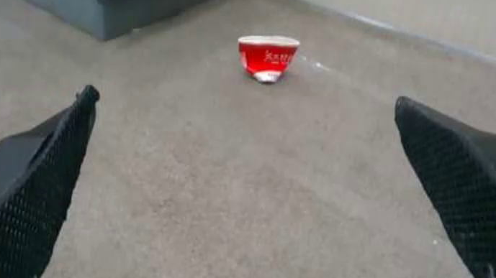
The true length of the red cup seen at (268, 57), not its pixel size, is 0.137 meters.
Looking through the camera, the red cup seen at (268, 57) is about 0.903 meters away.
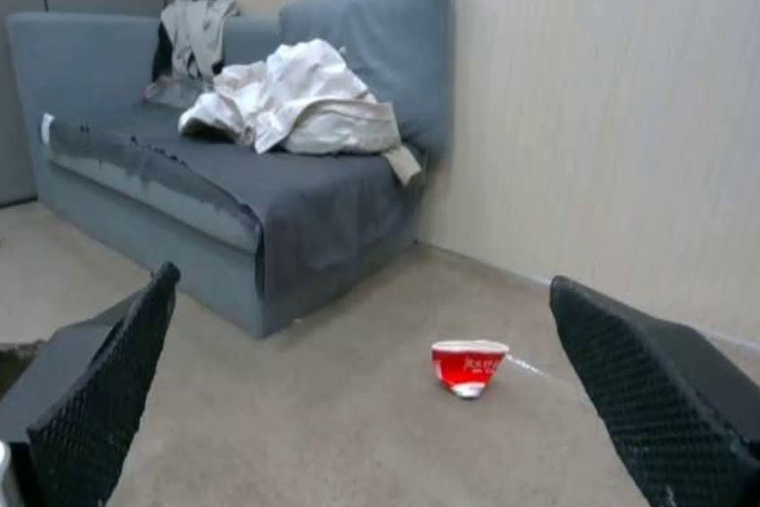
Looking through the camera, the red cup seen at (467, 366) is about 0.910 meters away.
